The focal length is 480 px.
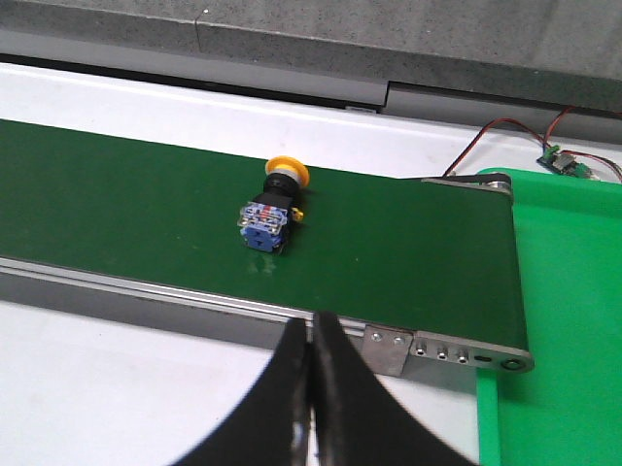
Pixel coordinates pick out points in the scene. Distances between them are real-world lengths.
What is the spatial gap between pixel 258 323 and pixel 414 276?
12.1 centimetres

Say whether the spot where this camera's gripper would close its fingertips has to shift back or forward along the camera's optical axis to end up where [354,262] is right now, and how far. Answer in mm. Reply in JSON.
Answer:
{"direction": "forward", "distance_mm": 247}

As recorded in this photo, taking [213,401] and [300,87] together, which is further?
[300,87]

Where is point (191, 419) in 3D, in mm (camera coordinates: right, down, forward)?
(-84, 144, 351)

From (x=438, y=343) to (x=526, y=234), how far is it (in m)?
0.21

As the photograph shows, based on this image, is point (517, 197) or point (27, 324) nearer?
point (27, 324)

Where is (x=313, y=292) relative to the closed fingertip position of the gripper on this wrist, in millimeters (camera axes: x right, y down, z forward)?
(1, 19, 229)

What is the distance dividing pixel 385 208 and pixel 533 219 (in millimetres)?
183

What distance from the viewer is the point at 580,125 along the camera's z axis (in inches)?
22.17

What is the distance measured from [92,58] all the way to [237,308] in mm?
442

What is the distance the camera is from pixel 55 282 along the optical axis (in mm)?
361

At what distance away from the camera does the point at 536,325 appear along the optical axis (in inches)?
16.00

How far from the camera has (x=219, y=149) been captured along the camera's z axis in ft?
1.78

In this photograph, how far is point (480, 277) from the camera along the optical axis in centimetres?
35.8

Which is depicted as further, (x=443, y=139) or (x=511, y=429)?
(x=443, y=139)

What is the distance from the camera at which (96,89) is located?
1.982 ft

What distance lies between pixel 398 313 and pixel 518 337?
0.263 ft

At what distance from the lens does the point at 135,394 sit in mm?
361

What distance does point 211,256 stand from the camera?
363mm

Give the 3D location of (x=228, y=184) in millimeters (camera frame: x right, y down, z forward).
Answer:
(-68, -32, 411)

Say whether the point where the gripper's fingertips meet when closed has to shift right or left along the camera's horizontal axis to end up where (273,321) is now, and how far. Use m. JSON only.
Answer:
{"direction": "left", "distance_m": 0.028}

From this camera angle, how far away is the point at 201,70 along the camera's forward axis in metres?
0.60

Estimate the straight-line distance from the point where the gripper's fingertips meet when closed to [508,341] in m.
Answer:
0.25

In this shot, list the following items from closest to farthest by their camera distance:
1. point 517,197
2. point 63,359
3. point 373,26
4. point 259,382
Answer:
point 259,382, point 63,359, point 517,197, point 373,26

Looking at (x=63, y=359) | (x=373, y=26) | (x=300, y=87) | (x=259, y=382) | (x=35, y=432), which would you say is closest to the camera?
(x=259, y=382)

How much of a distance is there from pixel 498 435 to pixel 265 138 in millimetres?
380

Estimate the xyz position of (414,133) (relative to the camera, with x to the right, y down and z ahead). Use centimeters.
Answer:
(12.7, -10.5, 57.2)
